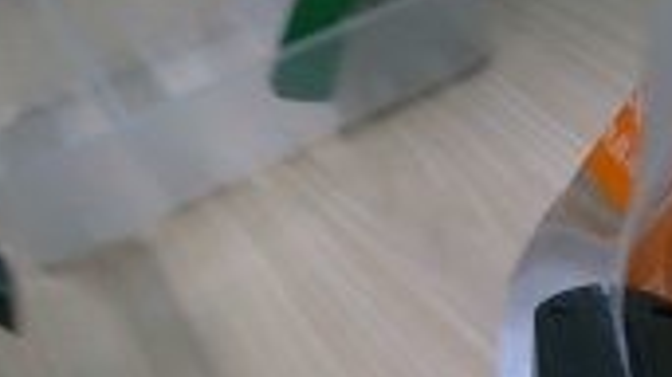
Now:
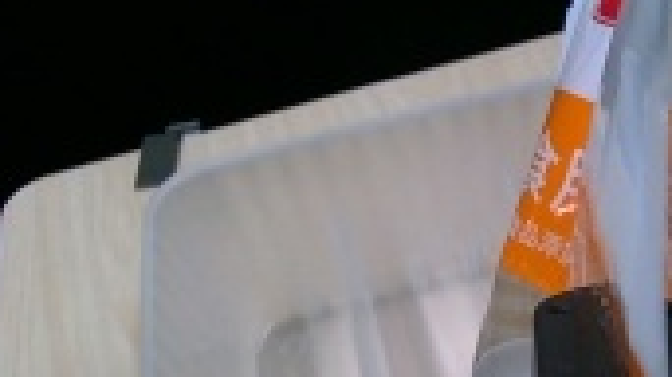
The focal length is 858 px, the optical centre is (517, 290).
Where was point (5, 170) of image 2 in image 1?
out of view
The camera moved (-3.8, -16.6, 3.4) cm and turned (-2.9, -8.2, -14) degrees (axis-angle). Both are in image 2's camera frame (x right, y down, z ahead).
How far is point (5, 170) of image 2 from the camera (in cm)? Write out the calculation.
Match in image 1: out of view, so can't triangulate
Depth ≈ 94.8 cm
